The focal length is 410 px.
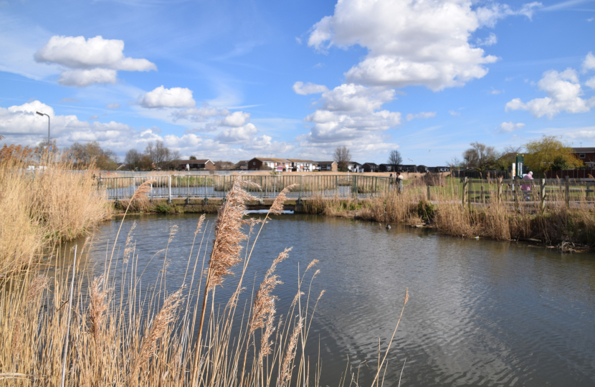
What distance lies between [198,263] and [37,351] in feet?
19.0

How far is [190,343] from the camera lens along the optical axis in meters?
3.19

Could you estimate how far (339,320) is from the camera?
568cm

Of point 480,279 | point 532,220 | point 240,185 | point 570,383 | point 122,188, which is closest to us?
point 240,185

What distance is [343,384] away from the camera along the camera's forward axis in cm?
405

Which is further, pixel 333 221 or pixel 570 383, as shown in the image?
pixel 333 221

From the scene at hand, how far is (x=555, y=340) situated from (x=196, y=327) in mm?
4526

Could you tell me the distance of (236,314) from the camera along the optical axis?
590 centimetres

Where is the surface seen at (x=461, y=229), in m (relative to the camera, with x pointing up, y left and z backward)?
(-1.14, -5.16, -12.80)

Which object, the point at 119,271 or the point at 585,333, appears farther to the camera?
the point at 119,271

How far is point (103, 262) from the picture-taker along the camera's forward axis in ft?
27.7

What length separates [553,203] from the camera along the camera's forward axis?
11336 millimetres

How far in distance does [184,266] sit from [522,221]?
9.61 meters

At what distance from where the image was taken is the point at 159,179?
2877cm

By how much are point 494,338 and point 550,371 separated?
77 cm

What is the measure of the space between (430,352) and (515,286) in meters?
3.53

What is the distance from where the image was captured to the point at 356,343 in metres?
4.97

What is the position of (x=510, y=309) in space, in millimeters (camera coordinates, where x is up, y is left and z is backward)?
(-1753, -3230, -6160)

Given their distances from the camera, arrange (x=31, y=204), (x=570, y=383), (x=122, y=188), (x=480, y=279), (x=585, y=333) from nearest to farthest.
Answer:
(x=570, y=383) < (x=585, y=333) < (x=480, y=279) < (x=31, y=204) < (x=122, y=188)

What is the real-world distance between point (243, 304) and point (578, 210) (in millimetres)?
9521

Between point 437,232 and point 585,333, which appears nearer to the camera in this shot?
point 585,333

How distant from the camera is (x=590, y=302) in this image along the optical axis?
6.47 meters

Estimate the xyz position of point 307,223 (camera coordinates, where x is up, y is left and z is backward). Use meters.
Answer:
(-1.20, -0.41, -16.08)
